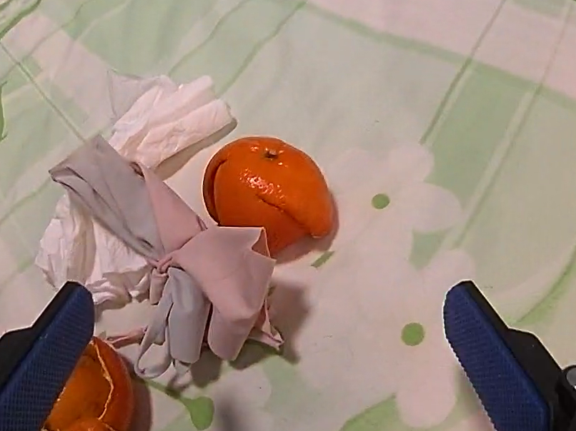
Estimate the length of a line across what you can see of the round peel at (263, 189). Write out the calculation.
True size ≈ 6.2 cm
Endpoints: (211, 159), (331, 228)
Apparent size = √((331 - 211)² + (228 - 159)²) = 138 px
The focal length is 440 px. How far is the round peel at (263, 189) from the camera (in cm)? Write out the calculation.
Depth = focal length × true size / apparent size = 440 × 6.2 / 138 = 19.8 cm
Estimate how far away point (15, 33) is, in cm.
39.6
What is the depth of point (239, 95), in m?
0.266
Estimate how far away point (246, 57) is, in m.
0.283
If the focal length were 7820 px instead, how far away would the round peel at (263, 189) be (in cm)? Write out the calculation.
Depth = focal length × true size / apparent size = 7820 × 6.2 / 138 = 351.3 cm
